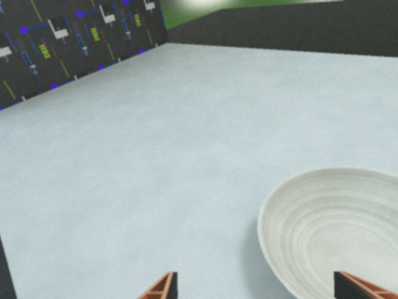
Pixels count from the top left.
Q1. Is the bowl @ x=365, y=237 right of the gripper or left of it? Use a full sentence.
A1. To reach the bowl, the hand has to go right.

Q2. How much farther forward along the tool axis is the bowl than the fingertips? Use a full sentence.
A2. Along the tool axis, the bowl sits beyond the tool tip by 10.5 centimetres.

